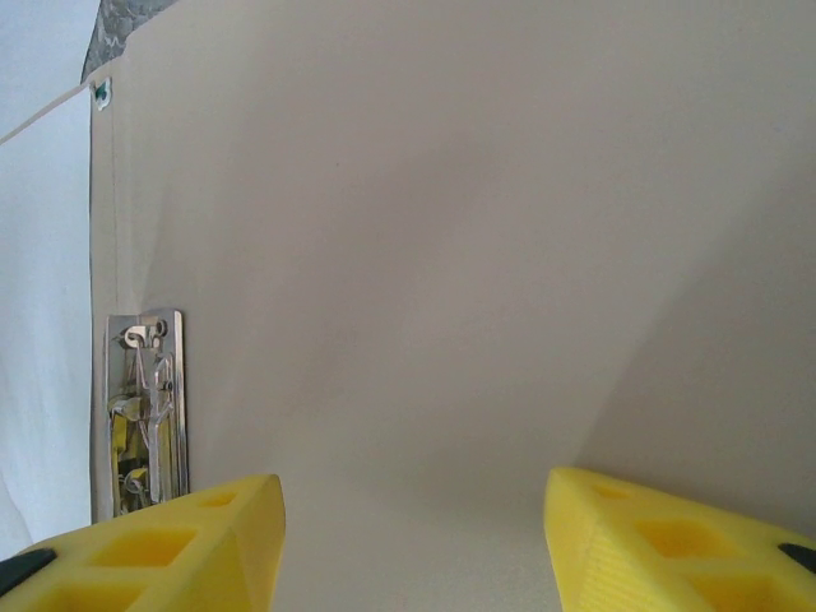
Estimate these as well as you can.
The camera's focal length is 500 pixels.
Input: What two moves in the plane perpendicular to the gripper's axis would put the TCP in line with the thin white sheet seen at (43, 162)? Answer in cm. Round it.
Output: left: 19 centimeters, up: 3 centimeters
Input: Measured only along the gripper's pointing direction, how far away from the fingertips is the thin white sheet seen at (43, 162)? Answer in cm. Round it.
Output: 19 centimeters
